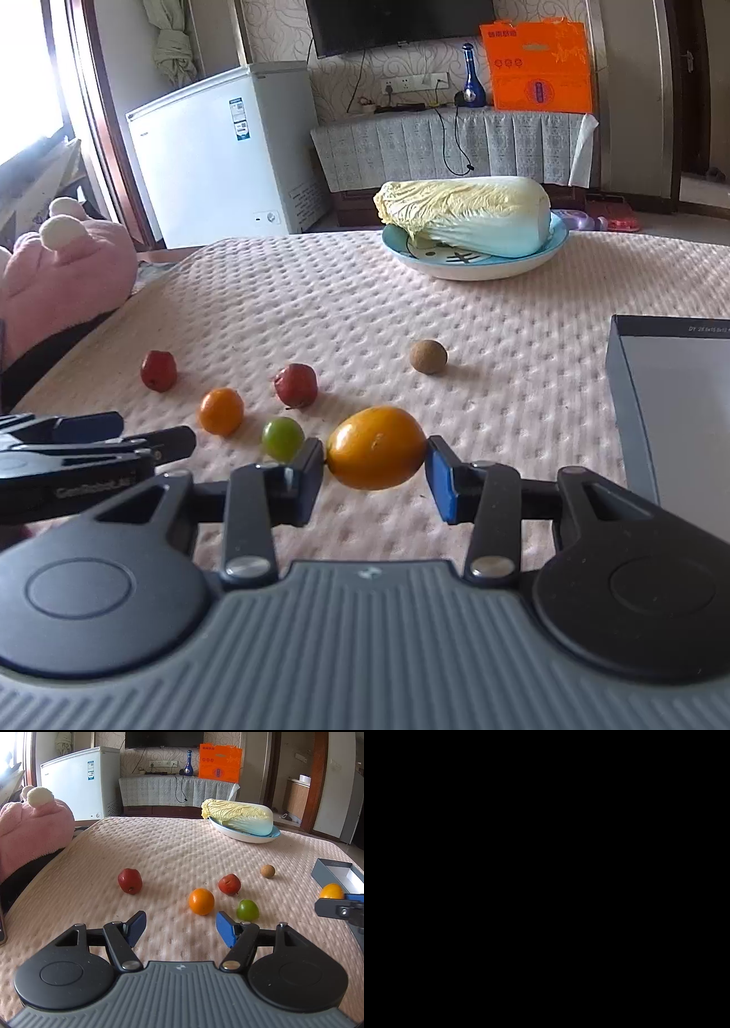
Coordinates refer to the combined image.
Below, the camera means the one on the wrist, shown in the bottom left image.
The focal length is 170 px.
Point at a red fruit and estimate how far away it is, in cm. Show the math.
Pixel: (129, 881)
Edge pixels: (130, 868), (130, 894)
Apparent size = 894 - 868 = 26 px
Physical size ≈ 3.5 cm
Distance = focal length × physical size / apparent size = 170 × 3.5 / 26 = 22.9 cm
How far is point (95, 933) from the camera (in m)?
0.087
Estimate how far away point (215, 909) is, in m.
0.214
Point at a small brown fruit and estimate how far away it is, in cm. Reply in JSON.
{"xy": [267, 871], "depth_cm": 26.7}
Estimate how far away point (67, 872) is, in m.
0.255
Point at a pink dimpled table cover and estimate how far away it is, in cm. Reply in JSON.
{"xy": [173, 850], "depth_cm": 33.2}
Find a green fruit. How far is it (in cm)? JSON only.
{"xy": [247, 910], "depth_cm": 19.0}
